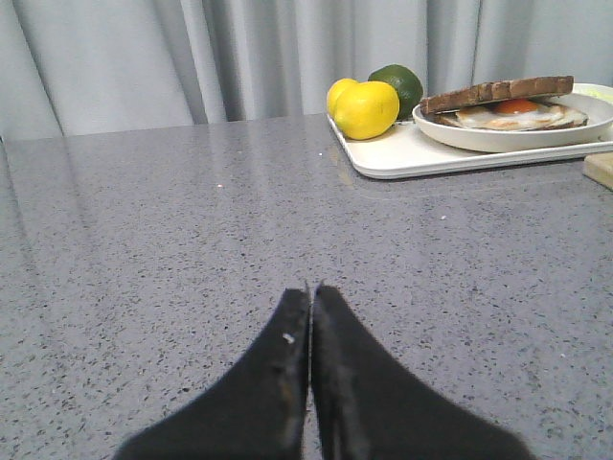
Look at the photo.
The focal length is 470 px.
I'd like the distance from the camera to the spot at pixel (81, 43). ~653 mm
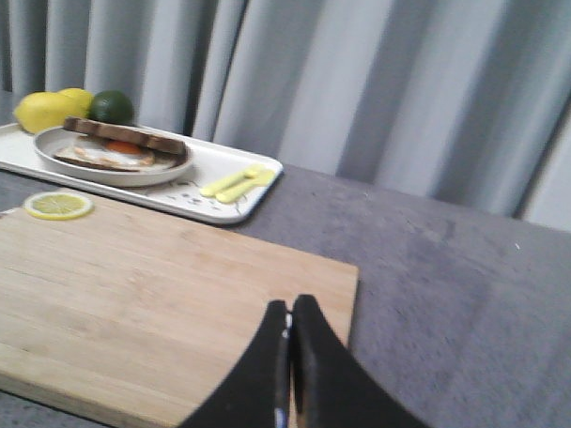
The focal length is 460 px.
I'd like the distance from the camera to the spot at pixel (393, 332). ~401 mm
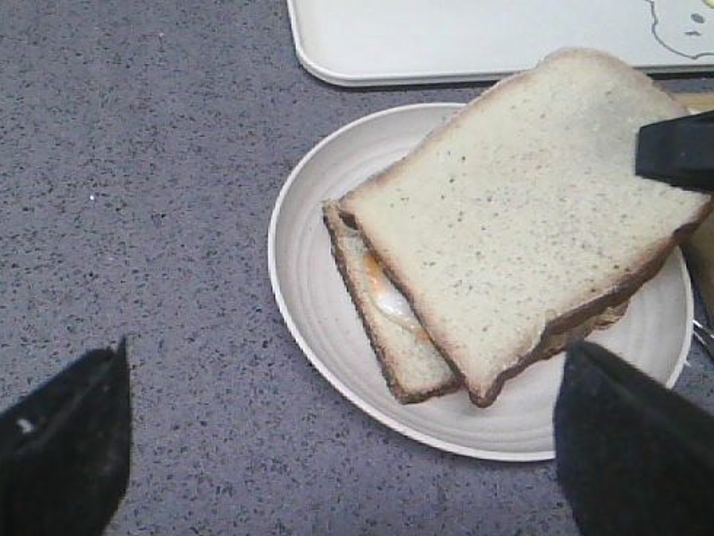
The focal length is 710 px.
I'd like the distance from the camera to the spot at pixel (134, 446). ~297 mm
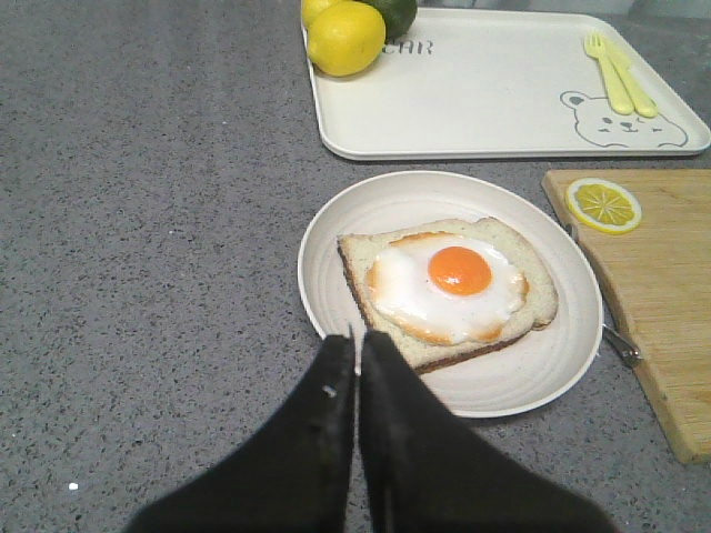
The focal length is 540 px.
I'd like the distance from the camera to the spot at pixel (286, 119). ~492 mm
